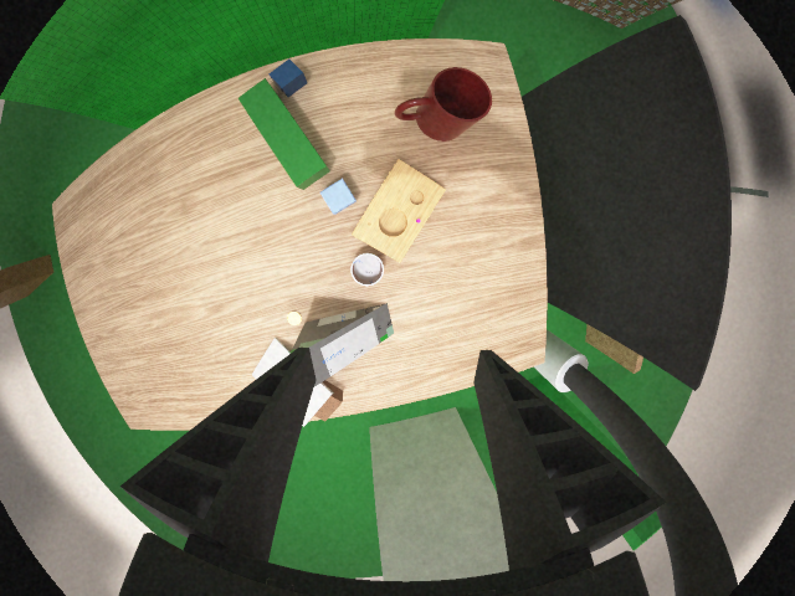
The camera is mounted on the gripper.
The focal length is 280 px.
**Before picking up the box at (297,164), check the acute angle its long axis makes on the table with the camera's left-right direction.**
~57°

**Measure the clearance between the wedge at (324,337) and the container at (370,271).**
~1.5 in

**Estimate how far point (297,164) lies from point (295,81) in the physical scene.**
~5.0 in

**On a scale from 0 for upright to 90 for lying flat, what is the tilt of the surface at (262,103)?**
~90°

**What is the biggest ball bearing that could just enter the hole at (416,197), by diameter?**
~0.8 in

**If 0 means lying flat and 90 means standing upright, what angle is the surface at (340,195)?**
~0°

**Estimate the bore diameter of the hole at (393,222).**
~1.5 in

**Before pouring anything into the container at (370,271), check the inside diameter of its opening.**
~1.6 in

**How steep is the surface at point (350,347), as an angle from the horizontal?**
~42°

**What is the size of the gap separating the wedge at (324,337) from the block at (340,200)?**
~5.4 in

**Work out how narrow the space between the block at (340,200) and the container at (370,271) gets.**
~2.5 in

